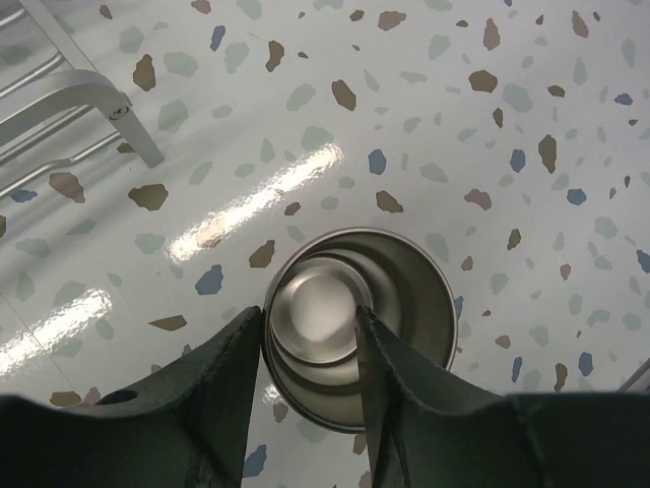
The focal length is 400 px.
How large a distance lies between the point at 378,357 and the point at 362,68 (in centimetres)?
20.4

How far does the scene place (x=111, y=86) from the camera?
136mm

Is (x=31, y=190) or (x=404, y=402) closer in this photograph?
(x=404, y=402)

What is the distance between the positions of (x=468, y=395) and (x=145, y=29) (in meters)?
0.247

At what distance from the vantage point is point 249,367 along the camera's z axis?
0.378ft

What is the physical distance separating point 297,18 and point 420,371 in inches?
9.03

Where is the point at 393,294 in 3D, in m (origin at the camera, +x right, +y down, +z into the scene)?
(0.030, 0.023, 0.194)

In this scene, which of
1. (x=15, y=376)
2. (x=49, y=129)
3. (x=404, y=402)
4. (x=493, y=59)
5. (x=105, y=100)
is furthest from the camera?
(x=493, y=59)

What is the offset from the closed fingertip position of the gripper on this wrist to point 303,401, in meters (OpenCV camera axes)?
(-0.003, 0.035, 0.004)

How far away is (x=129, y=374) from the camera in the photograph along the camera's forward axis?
8.11 inches

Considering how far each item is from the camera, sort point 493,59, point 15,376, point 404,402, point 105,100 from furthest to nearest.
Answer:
point 493,59 → point 15,376 → point 105,100 → point 404,402

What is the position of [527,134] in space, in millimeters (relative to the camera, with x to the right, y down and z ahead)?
(134, -77, 268)

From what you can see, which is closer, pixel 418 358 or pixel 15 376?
pixel 418 358

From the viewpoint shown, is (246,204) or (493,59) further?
(493,59)

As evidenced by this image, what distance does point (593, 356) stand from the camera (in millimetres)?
267

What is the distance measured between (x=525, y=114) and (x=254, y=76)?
182mm

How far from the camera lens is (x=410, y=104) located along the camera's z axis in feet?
0.823

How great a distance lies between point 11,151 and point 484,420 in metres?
0.198

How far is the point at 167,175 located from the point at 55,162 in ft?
0.171

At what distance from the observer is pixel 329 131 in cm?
23.8

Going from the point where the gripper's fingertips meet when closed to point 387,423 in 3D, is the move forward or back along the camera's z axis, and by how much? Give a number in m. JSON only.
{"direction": "back", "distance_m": 0.077}

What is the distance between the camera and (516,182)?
264mm

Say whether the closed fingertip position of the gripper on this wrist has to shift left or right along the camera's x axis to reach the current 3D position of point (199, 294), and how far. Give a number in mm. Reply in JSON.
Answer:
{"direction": "left", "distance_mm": 64}

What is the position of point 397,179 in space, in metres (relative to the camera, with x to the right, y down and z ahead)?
(0.041, -0.042, 0.246)

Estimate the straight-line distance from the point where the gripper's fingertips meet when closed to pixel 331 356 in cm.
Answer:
8.8

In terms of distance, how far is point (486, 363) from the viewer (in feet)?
0.820

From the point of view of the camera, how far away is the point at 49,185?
0.669ft
